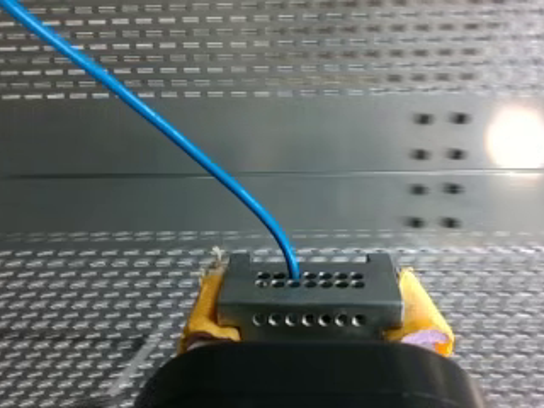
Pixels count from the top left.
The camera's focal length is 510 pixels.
**Question:** Need depth of the grey connector near (310, 298) from the camera.
**Answer:** 10.9 cm

**Question:** Give the depth of the spot at pixel (424, 252) relative to the camera.
**Answer:** 45.3 cm

**Question:** the depth at the spot at pixel (271, 33)?
**Answer:** 43.4 cm

